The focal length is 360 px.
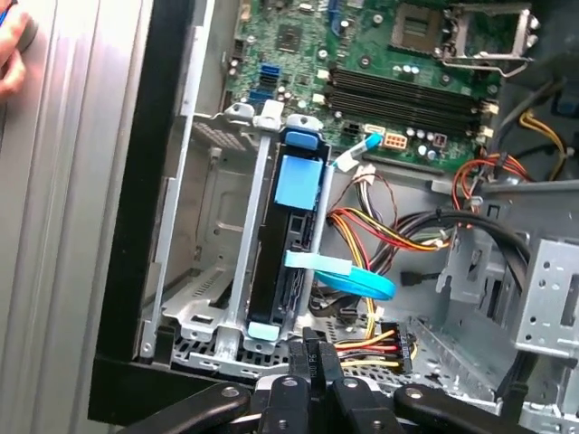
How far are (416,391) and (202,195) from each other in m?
0.271

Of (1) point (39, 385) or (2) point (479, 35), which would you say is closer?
(2) point (479, 35)

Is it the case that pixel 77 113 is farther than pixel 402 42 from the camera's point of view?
Yes

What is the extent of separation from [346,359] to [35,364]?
359 millimetres

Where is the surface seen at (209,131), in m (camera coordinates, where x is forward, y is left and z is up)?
(0.246, 0.055, 0.062)

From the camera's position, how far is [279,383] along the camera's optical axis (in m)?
0.110

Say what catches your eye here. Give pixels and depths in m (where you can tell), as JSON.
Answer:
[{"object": "pale blue flat cable", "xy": [348, 276]}, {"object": "disk", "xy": [268, 249], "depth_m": 0.197}]

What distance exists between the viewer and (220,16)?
276 millimetres

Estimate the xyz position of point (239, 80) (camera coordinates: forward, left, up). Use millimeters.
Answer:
(324, 46, 129)

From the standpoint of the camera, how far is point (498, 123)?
0.330 meters

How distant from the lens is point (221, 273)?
12.90 inches

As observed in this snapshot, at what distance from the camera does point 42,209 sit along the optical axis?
1.156ft

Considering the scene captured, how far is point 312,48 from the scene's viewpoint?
0.322 m

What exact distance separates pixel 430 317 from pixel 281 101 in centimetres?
25.3

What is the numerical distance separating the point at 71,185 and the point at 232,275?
0.187 meters

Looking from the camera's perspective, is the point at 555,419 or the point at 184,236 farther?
the point at 184,236

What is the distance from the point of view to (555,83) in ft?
1.010

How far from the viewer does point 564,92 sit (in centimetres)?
32.8
